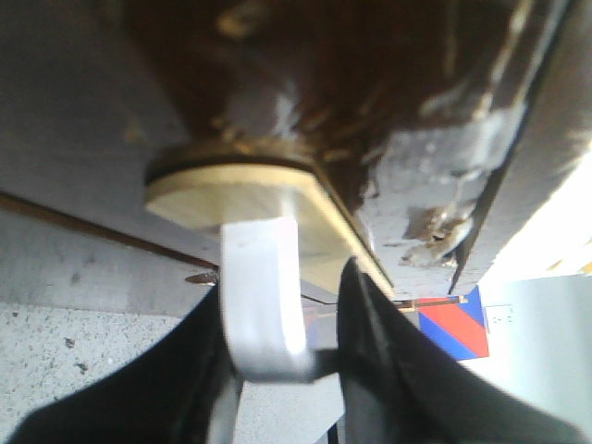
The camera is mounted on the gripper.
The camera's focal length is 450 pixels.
Is it the case that the spot at pixel 423,214 is closer to the camera than the spot at pixel 220,429? (Y/N)
Answer: N
Is it the case that the spot at pixel 29,330 is closer to the camera than the spot at pixel 472,202? (Y/N)
Answer: N
Depth to the spot at pixel 259,197, please. (Unit: centimetres) No need to be exact.
Answer: The distance from the camera to the spot at pixel 259,197 is 8 centimeters.
Is the camera more than 20 centimeters away from the spot at pixel 121,204? (Y/N)
Answer: N
At what distance from the camera does the spot at pixel 256,358 appear, in centimetres? No need to be exact.
Answer: From the viewpoint of this photo, the spot at pixel 256,358 is 8 centimeters away.
The spot at pixel 256,358 is how far from the spot at pixel 259,197, in centimetres? No need to be exact.
Answer: The 3D distance between the spot at pixel 259,197 and the spot at pixel 256,358 comes to 3 centimeters.
What's the as-the-crow-flies distance from the spot at pixel 29,330 to the spot at pixel 121,204, in centimetres? No need to be exact.
Answer: In the real scene, the spot at pixel 29,330 and the spot at pixel 121,204 are separated by 17 centimeters, point to point.
